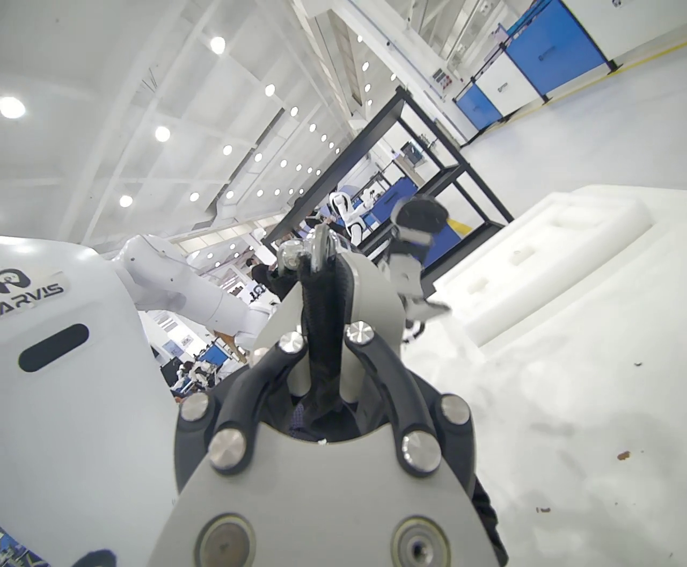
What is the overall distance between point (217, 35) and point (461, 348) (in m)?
4.951

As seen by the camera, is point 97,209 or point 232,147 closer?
point 97,209

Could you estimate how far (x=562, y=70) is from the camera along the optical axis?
8.706ft

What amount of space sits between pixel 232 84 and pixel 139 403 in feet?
17.553

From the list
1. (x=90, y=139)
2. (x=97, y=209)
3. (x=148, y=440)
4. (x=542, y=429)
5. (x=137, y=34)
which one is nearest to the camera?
(x=542, y=429)

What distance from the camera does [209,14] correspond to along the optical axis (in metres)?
3.034

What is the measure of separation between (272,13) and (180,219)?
4.264 meters

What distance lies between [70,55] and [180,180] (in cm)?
271.3

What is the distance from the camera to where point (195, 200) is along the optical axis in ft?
18.529

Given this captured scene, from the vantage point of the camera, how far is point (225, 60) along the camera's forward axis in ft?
12.427

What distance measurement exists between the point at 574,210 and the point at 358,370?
20.19 inches

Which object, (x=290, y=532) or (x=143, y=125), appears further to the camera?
(x=143, y=125)

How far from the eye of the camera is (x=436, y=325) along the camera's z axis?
53.9 centimetres

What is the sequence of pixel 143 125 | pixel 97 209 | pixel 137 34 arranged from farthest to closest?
1. pixel 97 209
2. pixel 143 125
3. pixel 137 34

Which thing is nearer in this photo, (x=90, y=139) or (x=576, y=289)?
(x=576, y=289)

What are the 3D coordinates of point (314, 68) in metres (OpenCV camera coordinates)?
(-0.283, -4.459, 5.326)

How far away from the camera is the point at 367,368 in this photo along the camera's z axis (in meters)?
0.080

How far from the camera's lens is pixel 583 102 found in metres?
2.290

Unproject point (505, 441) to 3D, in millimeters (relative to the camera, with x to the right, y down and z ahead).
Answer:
(197, 184, 268)

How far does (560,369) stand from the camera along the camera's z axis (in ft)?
0.912

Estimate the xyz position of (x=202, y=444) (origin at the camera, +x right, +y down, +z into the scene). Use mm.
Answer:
(-31, 42, 63)

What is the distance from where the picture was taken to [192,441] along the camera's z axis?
0.209ft

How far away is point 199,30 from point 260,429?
4717 millimetres
